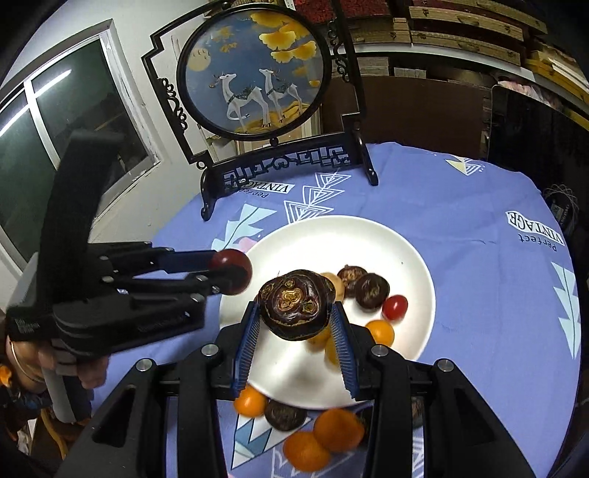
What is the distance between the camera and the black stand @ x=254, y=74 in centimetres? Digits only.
32.5

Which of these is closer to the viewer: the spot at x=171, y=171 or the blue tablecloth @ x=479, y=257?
blue tablecloth @ x=479, y=257

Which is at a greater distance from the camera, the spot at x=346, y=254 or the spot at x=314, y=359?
spot at x=346, y=254

